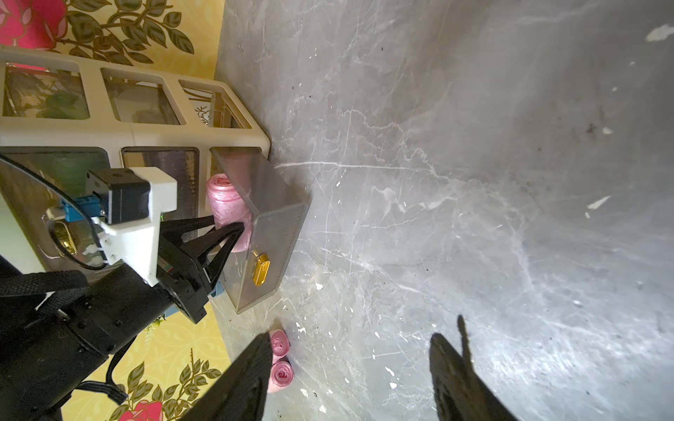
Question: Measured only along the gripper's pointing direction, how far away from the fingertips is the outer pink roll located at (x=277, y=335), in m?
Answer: 0.201 m.

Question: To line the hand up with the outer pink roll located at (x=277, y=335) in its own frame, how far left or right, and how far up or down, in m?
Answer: In the gripper's own frame, pointing the fingers straight at the outer pink roll located at (x=277, y=335) calls for a shift of 0.111 m left and 0.258 m down.

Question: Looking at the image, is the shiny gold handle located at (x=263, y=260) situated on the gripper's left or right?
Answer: Left, as far as I can tell.

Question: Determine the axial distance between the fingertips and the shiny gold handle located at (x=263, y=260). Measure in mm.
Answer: 164 mm or so.

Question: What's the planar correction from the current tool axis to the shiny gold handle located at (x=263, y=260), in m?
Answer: The gripper should go 0.097 m left and 0.087 m down.

